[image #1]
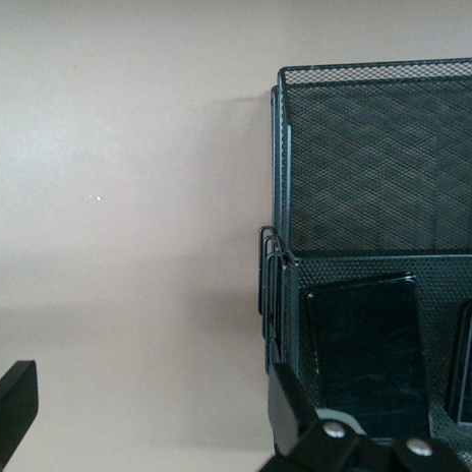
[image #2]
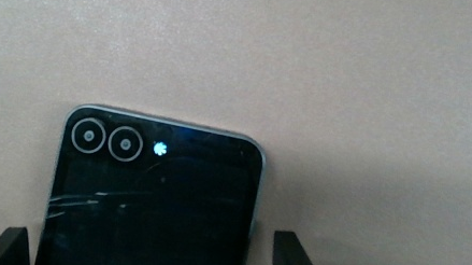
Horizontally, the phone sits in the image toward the left.
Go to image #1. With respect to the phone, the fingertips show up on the left side of the frame.
